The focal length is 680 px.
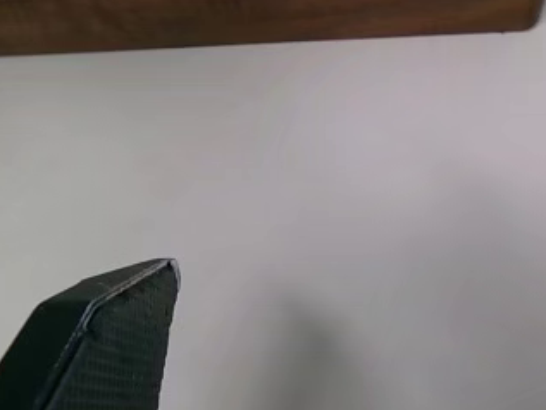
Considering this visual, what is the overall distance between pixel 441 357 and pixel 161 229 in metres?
0.067

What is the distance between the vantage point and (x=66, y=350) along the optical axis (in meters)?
0.069

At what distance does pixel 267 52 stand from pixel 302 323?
0.094m

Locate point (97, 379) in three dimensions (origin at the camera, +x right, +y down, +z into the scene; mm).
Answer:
(-18, 18, 73)

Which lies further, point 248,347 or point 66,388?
point 248,347

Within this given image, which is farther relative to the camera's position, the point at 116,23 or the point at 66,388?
the point at 116,23

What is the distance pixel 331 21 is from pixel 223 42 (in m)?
0.032

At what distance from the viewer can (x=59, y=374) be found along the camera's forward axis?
67 mm

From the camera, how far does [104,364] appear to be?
75 millimetres

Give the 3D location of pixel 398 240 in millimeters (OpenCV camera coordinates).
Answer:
(28, 8, 149)

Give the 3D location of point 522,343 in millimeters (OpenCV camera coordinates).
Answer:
(49, 27, 128)

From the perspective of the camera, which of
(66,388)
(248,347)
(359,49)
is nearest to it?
(66,388)

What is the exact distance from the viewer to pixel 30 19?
0.200 m

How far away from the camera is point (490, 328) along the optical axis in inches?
5.19

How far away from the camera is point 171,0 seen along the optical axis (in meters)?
0.199

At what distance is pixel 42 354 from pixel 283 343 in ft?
0.232

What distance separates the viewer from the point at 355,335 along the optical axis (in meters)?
0.135

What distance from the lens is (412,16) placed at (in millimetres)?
201

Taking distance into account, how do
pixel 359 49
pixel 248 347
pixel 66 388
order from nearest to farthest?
pixel 66 388
pixel 248 347
pixel 359 49

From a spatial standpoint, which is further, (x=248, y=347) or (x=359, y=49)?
(x=359, y=49)

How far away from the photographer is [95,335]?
0.074 meters

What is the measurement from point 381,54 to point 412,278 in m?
0.082
